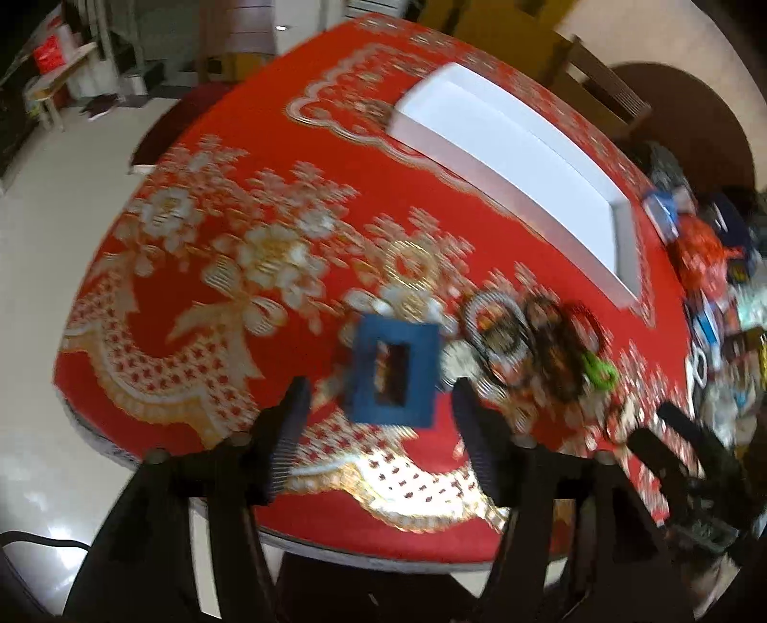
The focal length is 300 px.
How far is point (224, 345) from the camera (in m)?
0.165
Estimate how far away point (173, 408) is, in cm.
14.5
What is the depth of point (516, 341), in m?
0.218
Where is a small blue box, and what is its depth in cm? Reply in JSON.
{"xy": [363, 409], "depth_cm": 15.2}
